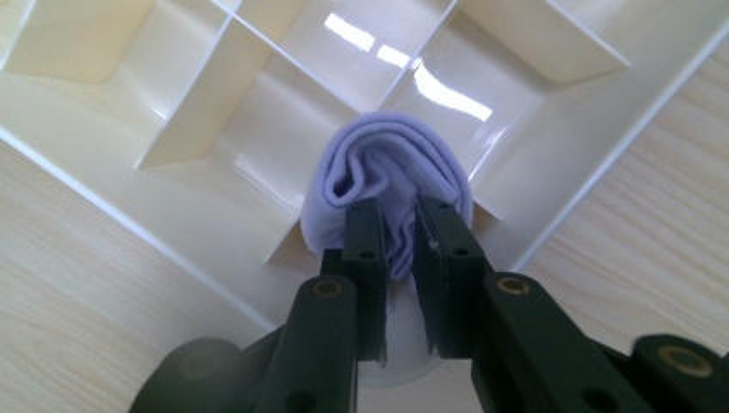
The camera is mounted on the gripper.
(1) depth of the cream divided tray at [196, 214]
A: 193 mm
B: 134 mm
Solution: B
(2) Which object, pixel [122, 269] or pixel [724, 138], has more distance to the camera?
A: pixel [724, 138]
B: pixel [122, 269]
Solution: B
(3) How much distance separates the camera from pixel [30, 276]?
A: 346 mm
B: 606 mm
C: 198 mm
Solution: C
